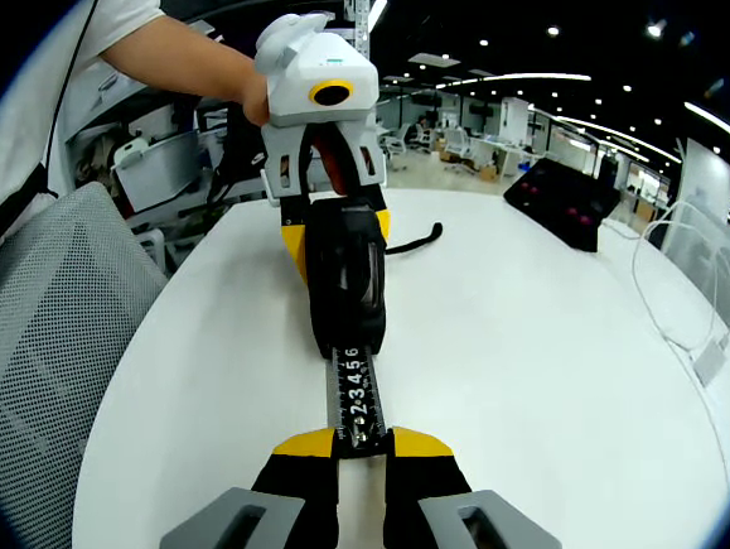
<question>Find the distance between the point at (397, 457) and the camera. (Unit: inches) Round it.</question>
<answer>3 in from the camera.</answer>
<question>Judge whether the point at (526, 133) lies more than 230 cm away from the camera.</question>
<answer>yes</answer>
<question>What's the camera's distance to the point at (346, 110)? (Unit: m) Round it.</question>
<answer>Around 0.16 m.</answer>
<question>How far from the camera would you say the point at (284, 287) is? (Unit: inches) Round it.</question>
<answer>9 in.</answer>
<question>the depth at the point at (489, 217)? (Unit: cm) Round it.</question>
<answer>It's 40 cm away.</answer>
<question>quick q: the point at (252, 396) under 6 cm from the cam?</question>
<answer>no</answer>
